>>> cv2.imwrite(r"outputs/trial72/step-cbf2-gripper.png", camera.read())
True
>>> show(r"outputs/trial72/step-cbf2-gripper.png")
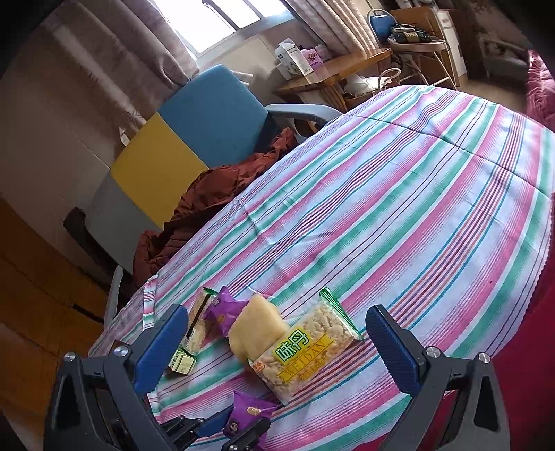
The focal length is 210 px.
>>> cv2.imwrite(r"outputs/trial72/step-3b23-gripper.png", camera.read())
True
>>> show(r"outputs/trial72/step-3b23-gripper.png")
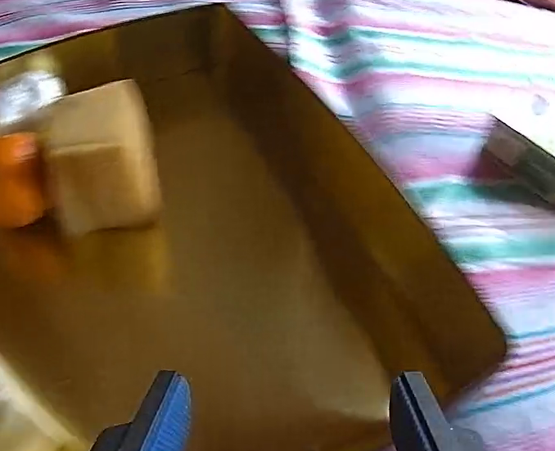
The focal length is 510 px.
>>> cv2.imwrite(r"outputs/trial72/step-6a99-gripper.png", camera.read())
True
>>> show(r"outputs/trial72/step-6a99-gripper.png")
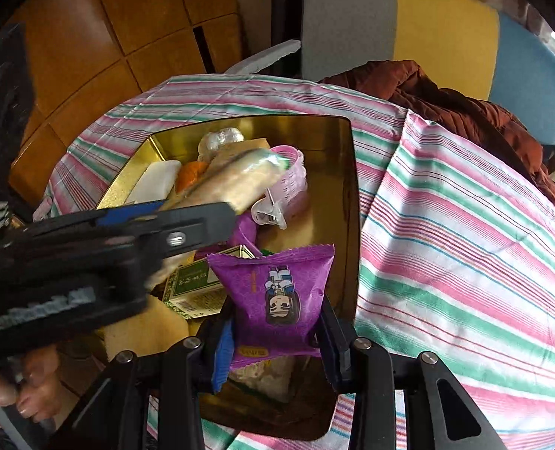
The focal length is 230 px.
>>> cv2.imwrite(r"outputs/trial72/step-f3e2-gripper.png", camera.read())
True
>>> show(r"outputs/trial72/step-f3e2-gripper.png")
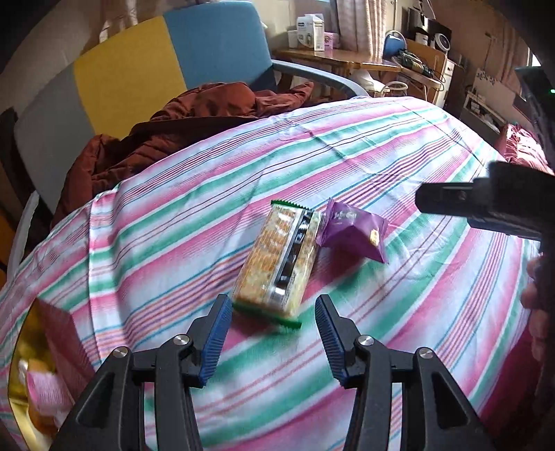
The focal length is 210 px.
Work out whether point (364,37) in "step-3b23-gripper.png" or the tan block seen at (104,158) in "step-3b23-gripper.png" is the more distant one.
Point (364,37) in "step-3b23-gripper.png".
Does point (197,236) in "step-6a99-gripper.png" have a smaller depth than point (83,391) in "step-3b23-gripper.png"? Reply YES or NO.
YES.
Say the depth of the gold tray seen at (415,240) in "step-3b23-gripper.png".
21.1 cm.
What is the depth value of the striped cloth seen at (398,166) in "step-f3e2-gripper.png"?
24.6 cm.
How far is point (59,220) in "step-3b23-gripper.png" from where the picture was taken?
25.3 cm.
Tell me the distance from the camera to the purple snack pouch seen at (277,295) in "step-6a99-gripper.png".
9.0 cm.
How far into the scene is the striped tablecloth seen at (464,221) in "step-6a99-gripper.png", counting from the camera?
19.2 cm.
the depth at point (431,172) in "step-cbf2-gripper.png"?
22.2 cm.
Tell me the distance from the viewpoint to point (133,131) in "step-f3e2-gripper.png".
34.1 cm.
